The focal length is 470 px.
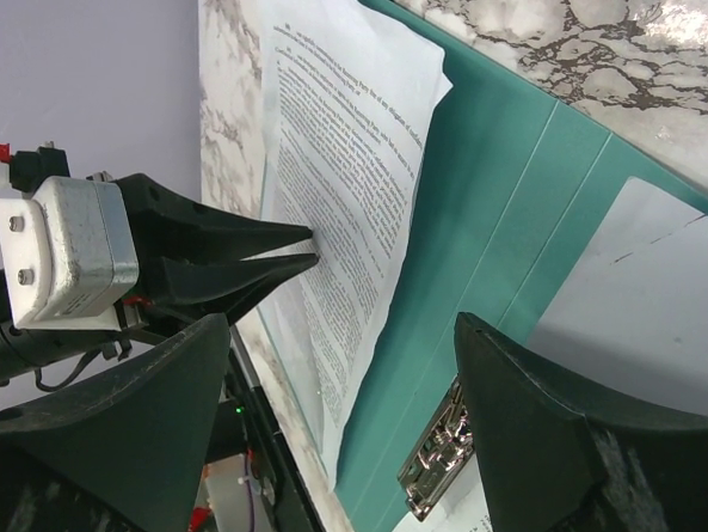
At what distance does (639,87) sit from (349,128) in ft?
0.508

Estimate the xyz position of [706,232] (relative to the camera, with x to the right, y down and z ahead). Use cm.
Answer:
(8.3, -0.8, 10.9)

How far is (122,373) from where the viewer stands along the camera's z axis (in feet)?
0.314

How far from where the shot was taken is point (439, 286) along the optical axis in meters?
0.201

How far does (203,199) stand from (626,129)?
1.890ft

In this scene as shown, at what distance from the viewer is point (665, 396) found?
0.122m

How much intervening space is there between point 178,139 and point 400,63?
489mm

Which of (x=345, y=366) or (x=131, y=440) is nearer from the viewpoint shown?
(x=131, y=440)

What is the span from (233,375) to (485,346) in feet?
1.659

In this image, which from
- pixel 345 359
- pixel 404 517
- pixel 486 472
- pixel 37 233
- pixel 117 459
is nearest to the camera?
pixel 117 459

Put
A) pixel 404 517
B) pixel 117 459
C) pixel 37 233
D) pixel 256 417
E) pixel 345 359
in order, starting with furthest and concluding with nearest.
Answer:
pixel 256 417
pixel 345 359
pixel 404 517
pixel 37 233
pixel 117 459

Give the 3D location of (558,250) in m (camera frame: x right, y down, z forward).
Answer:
(0.064, -0.005, 0.146)

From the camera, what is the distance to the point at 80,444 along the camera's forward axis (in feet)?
0.228

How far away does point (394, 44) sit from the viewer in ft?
0.653

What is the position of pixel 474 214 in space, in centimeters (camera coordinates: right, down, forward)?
(4.6, -1.9, 17.7)

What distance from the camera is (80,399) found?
0.082 meters

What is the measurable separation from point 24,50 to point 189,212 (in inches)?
16.02

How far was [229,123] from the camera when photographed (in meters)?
0.465

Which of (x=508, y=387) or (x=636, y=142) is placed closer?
(x=508, y=387)

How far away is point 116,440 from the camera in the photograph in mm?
79

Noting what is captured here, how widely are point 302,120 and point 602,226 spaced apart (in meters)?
0.216

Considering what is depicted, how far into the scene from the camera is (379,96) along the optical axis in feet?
0.716

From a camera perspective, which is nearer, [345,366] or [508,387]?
[508,387]
